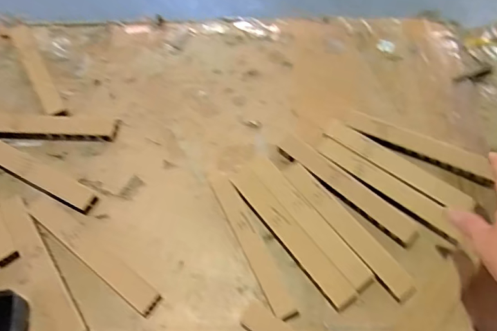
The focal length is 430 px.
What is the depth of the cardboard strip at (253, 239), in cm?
51.1
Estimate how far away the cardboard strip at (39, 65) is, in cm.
65.6
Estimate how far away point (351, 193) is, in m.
0.534
